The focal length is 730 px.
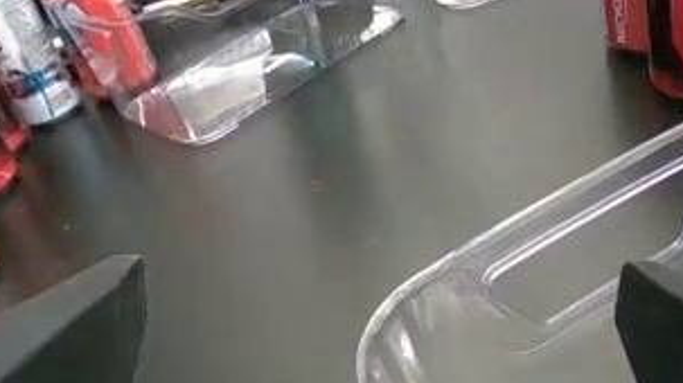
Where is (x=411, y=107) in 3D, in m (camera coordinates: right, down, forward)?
(0.046, -0.057, 0.474)

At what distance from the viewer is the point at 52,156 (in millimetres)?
570

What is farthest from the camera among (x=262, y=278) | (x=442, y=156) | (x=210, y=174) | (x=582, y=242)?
(x=210, y=174)

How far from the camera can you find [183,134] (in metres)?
0.529

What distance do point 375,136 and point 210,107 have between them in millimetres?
161

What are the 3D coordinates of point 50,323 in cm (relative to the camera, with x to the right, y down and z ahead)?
(-3.1, 1.4, 7.6)

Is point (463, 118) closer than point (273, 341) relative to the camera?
No

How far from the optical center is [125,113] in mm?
599

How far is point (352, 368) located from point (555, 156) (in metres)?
0.165

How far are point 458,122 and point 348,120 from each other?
8.0 centimetres

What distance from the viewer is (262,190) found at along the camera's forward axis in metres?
0.437

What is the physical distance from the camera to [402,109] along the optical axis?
1.558 feet

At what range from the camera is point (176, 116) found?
557 millimetres

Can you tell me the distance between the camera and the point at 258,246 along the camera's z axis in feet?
1.278

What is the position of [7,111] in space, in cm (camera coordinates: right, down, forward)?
(-28.5, -6.9, 59.4)

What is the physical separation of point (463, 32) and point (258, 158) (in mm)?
198

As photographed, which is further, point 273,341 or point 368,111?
point 368,111

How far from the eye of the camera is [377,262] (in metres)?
0.351

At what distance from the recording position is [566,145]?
390 millimetres

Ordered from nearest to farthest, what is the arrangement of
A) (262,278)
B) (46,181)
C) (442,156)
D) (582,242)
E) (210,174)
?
(582,242) < (262,278) < (442,156) < (210,174) < (46,181)

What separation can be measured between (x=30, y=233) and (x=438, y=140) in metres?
0.278

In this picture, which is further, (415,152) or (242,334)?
(415,152)

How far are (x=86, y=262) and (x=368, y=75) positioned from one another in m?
0.242
